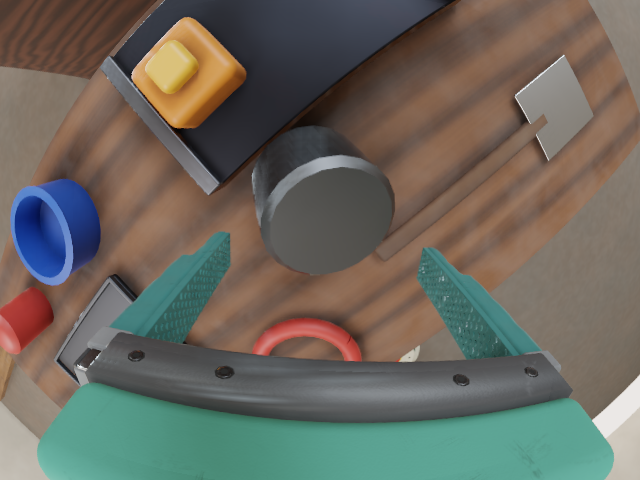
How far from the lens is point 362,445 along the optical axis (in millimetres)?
50

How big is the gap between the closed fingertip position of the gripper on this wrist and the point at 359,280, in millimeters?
95

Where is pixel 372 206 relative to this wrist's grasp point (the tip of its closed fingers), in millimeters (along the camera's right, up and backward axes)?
(28, 32, 14)

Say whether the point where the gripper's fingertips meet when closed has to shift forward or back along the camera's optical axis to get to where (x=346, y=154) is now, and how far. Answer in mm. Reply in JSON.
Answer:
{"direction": "back", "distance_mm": 32}

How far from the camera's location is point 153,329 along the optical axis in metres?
0.098

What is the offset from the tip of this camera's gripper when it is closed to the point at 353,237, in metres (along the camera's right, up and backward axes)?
(0.018, 0.013, 0.003)

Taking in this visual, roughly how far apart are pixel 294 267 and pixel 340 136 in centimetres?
9.6

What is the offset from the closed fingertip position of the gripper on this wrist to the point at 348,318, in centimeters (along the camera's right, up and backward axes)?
(2.4, -6.7, -9.9)

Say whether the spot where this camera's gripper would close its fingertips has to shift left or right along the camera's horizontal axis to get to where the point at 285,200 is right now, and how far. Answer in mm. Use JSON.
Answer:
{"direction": "left", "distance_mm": 24}

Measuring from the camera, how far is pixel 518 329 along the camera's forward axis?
0.110m

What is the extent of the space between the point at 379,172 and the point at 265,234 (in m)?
0.078

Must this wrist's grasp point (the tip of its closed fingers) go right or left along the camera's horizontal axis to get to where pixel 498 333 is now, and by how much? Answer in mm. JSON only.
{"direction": "right", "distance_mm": 67}

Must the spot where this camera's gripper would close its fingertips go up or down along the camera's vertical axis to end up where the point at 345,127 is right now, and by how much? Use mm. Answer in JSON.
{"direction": "up", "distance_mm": 104}

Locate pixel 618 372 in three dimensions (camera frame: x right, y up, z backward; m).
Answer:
(2.332, -1.035, -1.513)

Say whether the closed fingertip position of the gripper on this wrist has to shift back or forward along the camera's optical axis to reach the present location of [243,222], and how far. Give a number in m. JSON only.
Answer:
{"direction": "forward", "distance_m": 0.066}

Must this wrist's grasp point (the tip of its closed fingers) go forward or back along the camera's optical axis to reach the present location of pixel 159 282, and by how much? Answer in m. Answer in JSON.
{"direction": "back", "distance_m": 0.082}

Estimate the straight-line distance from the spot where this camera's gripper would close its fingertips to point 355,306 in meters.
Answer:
0.113

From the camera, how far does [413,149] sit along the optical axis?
10.00 inches

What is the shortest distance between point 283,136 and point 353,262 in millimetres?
101

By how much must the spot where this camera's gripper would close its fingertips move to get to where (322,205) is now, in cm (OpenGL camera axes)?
(-0.3, 3.1, 2.4)
